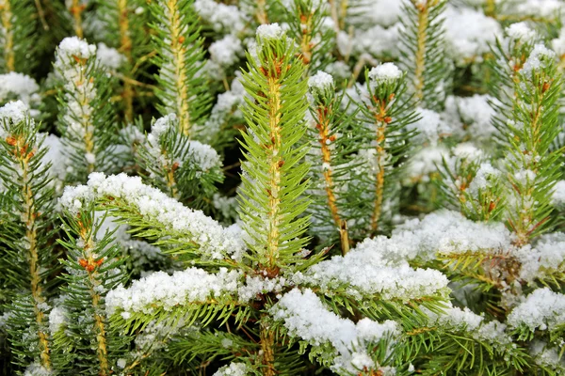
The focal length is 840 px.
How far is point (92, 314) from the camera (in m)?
0.39
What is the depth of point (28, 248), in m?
0.41
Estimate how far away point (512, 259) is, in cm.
41.7
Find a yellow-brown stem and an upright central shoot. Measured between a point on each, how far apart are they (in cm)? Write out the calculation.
Yellow-brown stem: at (33, 247), depth ≈ 41.3 cm
Upright central shoot: at (274, 151), depth ≈ 36.8 cm
Offset in the image plane ≈ 12.8 cm
Depth offset = 41.3 - 36.8 = 4.5 cm
Distance = √(offset in the image plane² + depth offset²) = √(12.8² + 4.5²) = 13.6 cm
